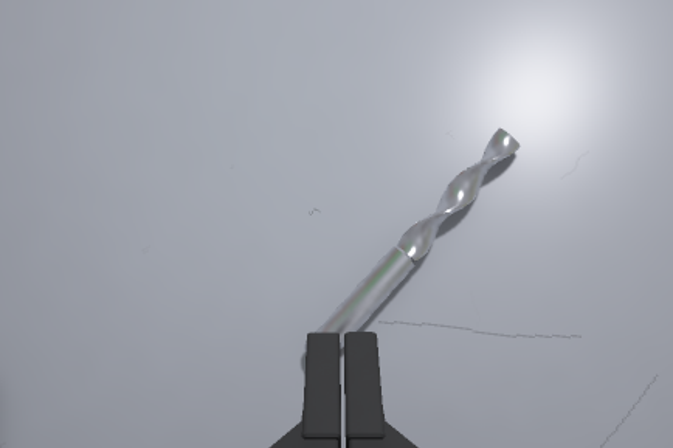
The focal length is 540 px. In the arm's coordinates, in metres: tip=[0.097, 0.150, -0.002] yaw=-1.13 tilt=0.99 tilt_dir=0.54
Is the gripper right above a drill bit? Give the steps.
Drill bit: at (414, 242)
Where the gripper would land if it went straight down: (367, 368)
Offset right in the picture ≈ 0.021 m
Offset up in the picture ≈ 0.047 m
Picture right, in the arm's axes = (cos(yaw), sin(yaw)) = (cos(-1.13), sin(-1.13)) = (0.427, -0.904)
Picture up, in the arm's axes = (-sin(yaw), cos(yaw)) = (0.904, 0.427)
Move = offset right × picture right + offset up × picture up = 0.021 × (0.427, -0.904) + 0.047 × (0.904, 0.427) = (0.051, 0.001) m
New position = tip + move = (0.097, 0.150) + (0.051, 0.001) = (0.148, 0.151) m
Distance to move = √(0.051² + 0.001²) = 0.051 m
Lined up (within 0.02 m)? 0.051 ≥ 0.02, so no
